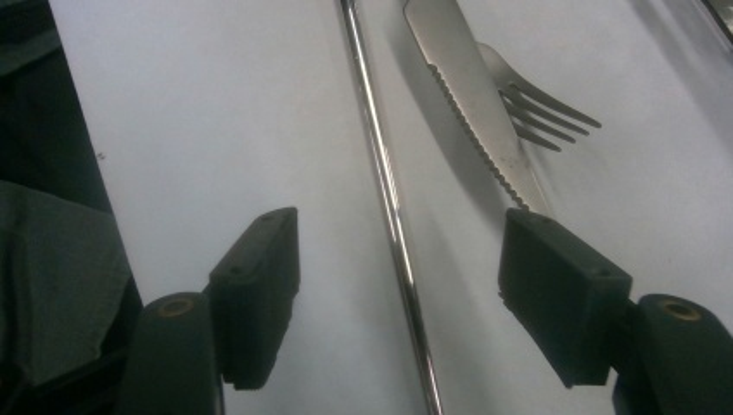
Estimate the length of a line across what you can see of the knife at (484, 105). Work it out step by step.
Real size ≈ 1.6 cm
Opposite edges: (458, 117), (500, 98)
Size in the image = √((500 − 458)² + (117 − 98)²) = 46 px
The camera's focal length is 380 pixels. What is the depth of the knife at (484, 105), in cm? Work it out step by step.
Depth = focal length × real size / size in the image = 380 × 1.6 / 46 = 13.2 cm
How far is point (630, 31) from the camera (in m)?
0.15
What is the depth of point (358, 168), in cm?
14.2
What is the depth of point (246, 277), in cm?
6.8
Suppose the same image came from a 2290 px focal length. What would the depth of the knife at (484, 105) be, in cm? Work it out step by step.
Depth = focal length × real size / size in the image = 2290 × 1.6 / 46 = 79.7 cm
